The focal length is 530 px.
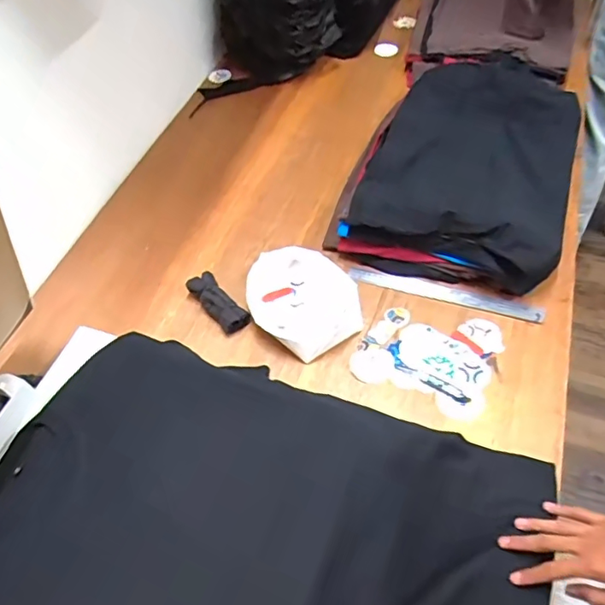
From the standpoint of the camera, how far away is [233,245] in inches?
37.60

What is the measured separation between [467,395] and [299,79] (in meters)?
0.877

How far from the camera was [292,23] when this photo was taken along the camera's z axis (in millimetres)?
1135

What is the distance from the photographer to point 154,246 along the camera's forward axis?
997 mm

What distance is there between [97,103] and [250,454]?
0.863 m

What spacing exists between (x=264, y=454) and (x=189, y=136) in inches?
29.94

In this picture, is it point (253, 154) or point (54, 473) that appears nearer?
point (54, 473)

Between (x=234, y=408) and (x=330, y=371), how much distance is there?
0.174 metres

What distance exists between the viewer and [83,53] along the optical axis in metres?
1.114

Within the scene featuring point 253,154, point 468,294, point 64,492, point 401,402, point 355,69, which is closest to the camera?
point 64,492

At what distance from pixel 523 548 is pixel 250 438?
1.192 ft

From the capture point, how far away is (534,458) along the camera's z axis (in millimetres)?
719

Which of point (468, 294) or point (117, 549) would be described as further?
point (468, 294)

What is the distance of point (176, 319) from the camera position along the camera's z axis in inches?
35.18

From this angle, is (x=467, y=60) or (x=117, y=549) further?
(x=467, y=60)

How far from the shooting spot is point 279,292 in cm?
89.6

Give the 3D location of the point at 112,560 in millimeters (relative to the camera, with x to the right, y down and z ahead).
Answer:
(-239, 325, 660)

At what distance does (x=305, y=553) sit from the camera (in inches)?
26.91

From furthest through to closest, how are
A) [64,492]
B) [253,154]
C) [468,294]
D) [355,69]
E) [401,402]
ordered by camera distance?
[355,69]
[253,154]
[468,294]
[401,402]
[64,492]

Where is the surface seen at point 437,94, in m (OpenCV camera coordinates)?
(0.282, -0.437, 1.103)

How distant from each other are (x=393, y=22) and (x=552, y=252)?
34.95 inches

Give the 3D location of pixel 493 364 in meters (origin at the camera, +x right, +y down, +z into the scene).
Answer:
(0.292, 0.095, 0.803)

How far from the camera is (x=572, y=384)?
1604mm
